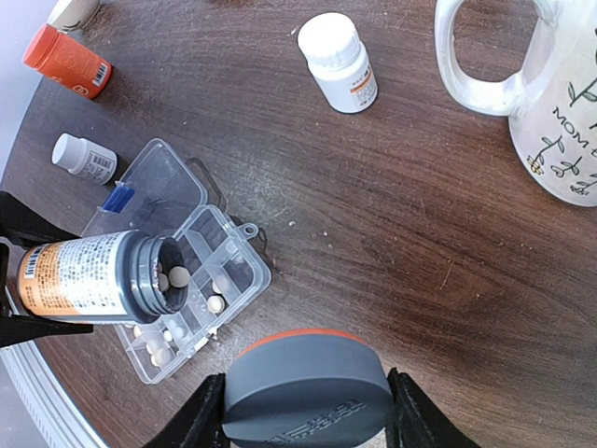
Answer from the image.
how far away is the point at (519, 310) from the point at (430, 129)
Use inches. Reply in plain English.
approx 4.4 inches

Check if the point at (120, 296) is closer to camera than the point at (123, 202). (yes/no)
Yes.

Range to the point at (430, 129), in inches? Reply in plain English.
The camera is 6.6 inches from the point at (430, 129).

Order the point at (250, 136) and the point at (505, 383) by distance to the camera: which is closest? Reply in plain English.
That's the point at (505, 383).

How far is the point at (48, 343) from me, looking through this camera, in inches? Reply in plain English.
10.7 inches, roughly.

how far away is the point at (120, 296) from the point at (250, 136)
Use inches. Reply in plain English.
5.2 inches or so.

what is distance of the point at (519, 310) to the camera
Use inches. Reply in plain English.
Estimated at 5.3 inches.

